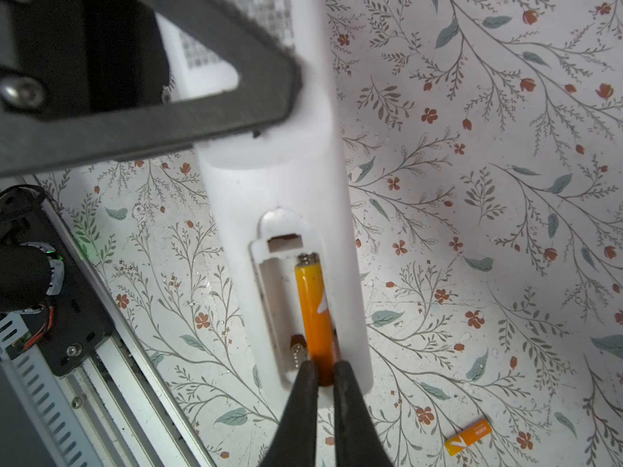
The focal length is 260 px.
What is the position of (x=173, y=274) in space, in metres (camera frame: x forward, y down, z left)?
(0.291, 0.040, 0.147)

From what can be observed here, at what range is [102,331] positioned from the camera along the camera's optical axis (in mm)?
285

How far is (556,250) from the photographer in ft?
0.782

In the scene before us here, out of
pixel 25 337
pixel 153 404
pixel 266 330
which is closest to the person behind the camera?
pixel 266 330

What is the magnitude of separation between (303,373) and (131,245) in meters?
0.293

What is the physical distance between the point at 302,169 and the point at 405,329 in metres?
0.221

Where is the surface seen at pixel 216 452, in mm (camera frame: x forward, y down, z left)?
(266, 199, 91)

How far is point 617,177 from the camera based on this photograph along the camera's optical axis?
0.236 metres

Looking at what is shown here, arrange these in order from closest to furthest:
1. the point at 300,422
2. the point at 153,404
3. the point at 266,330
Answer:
the point at 300,422 < the point at 266,330 < the point at 153,404

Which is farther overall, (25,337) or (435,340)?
(25,337)

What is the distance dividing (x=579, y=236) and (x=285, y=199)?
0.307m

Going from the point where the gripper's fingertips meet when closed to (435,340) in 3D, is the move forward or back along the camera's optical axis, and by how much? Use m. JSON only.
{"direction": "forward", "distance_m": 0.151}

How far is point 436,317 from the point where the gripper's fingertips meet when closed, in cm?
19.5

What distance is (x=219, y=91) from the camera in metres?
0.075

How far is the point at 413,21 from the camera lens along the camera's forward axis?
0.923 ft

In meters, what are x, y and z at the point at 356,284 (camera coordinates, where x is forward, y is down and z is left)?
(0.096, 0.018, -0.017)

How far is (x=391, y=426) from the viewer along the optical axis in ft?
0.804

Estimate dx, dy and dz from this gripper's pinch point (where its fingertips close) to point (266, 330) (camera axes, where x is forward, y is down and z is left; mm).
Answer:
(3, -14, 21)

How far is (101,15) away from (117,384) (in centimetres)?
32.5

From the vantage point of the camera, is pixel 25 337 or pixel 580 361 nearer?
pixel 580 361

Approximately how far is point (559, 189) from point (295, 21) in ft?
1.000

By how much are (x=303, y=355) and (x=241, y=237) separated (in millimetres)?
53

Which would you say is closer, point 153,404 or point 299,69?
point 299,69

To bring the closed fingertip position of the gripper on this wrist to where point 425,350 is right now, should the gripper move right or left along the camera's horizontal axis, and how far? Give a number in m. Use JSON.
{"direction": "right", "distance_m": 0.105}

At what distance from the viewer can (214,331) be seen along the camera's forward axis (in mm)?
278

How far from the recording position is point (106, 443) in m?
0.281

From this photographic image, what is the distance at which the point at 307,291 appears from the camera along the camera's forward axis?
0.092m
